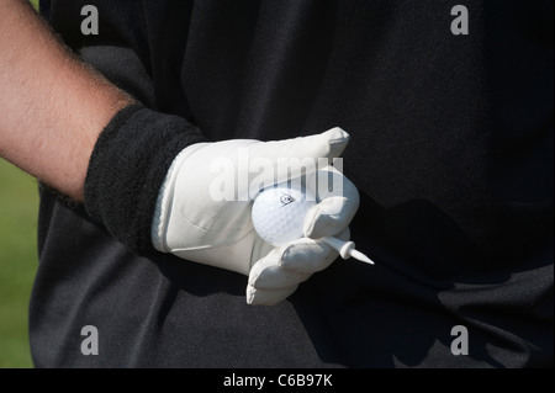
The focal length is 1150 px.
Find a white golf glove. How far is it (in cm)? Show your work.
Position in the image: (228, 202)
Endpoints: (154, 214), (357, 207)
Span in pixels = √((357 − 154)² + (214 − 207)²) = 203 px
Real span ≈ 13.3 cm
Depth = focal length × real span / span in pixels = 1150 × 13.3 / 203 = 75.3 cm
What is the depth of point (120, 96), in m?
0.801
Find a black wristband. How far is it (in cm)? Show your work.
Position in the image: (133, 171)
Endpoints: (111, 234), (154, 112)
Span in pixels = √((154 − 111)² + (234 − 112)²) = 129 px
Real span ≈ 8.6 cm
Depth = focal length × real span / span in pixels = 1150 × 8.6 / 129 = 76.7 cm
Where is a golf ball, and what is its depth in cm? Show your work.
Position in the image: (281, 213)
Endpoints: (260, 237), (302, 191)
Span in pixels = √((302 − 260)² + (237 − 191)²) = 62 px
Real span ≈ 4.0 cm
Depth = focal length × real span / span in pixels = 1150 × 4.0 / 62 = 74.2 cm
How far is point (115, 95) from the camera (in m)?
0.799
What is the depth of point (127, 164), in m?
0.759
